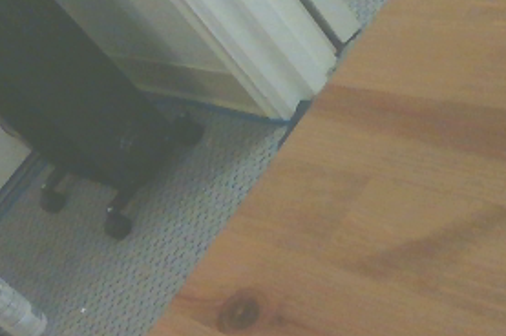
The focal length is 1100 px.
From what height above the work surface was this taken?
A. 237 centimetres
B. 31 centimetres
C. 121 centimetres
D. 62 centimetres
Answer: B
